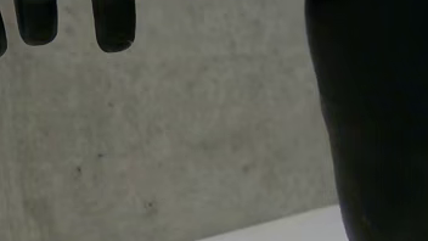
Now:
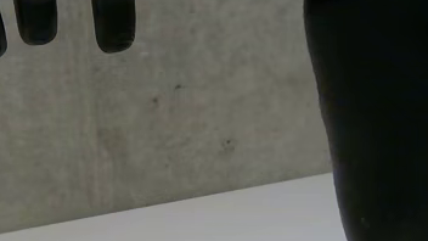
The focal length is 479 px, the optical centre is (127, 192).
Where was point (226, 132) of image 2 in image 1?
[148, 195]
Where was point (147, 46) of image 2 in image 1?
[69, 119]
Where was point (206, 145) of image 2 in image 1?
[129, 209]
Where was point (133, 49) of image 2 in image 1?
[55, 122]
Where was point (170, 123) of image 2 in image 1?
[94, 190]
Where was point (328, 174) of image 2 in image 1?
[244, 230]
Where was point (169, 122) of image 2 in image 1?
[93, 189]
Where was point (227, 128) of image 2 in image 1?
[149, 192]
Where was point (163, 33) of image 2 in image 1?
[83, 106]
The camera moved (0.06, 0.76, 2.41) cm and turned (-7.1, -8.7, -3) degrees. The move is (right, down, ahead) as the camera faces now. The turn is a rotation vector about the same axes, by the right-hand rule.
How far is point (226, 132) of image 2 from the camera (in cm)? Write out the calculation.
In image 1: (148, 195)
Lens distortion: small
Without the rotation = (148, 195) rotated by (7.1, 8.7, 3) degrees = (224, 138)
Shift in y = 138 − 132 = 6 px, too small to triangulate
Estimated depth ≈ 72.4 cm
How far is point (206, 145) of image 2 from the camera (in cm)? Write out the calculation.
In image 1: (129, 209)
Lens distortion: small
Without the rotation = (129, 209) rotated by (7.1, 8.7, 3) degrees = (203, 151)
Shift in y = 151 − 145 = 6 px, too small to triangulate
Estimated depth ≈ 72.0 cm
